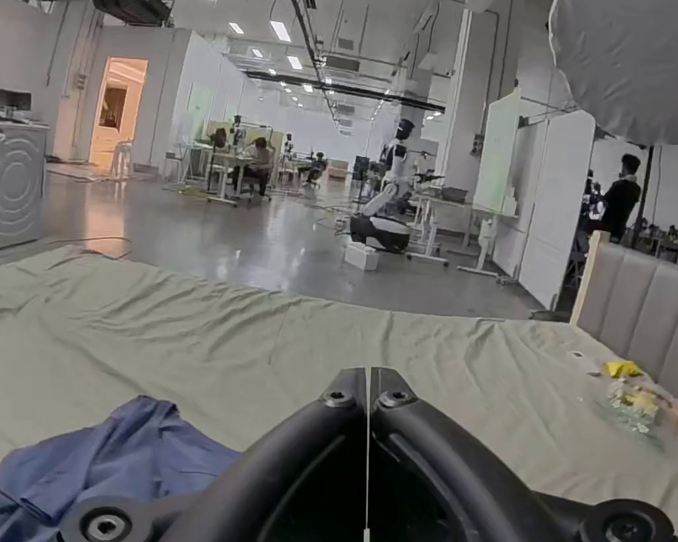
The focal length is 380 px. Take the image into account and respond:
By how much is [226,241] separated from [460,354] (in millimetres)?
3087

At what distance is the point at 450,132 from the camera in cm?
589.1

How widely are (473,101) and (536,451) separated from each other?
6.38 m

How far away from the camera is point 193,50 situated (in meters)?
6.27

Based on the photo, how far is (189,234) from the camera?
3.66 meters

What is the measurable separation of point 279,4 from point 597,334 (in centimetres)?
819.2

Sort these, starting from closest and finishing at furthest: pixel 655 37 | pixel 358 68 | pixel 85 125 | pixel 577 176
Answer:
pixel 655 37 → pixel 577 176 → pixel 85 125 → pixel 358 68

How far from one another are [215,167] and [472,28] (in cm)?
518.2

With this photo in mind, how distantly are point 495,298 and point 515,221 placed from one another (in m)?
1.22

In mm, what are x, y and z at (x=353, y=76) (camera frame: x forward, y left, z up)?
(7730, -288, 4363)

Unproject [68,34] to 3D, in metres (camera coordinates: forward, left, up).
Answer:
(5.336, 5.620, 4.404)

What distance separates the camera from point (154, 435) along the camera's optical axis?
0.53 meters

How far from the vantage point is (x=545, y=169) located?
327.9cm

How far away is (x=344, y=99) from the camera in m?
7.64

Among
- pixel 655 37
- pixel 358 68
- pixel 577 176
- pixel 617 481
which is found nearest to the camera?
pixel 617 481

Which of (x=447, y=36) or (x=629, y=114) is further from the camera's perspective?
(x=447, y=36)

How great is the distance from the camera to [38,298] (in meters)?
0.79

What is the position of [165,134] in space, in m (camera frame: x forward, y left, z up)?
(6.527, 3.414, 2.509)

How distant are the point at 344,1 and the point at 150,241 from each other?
25.294 ft

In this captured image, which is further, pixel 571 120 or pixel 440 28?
pixel 440 28

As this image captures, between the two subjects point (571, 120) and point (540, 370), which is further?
point (571, 120)

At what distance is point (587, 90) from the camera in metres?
1.14

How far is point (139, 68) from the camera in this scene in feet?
20.79
